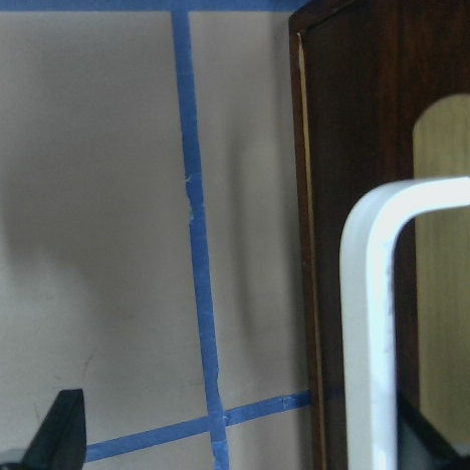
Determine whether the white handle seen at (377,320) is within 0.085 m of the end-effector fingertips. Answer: Yep
